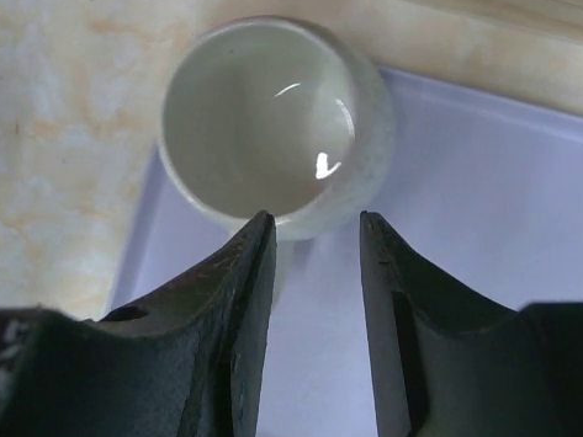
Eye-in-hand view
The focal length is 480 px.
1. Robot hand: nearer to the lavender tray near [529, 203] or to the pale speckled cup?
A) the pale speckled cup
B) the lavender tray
A
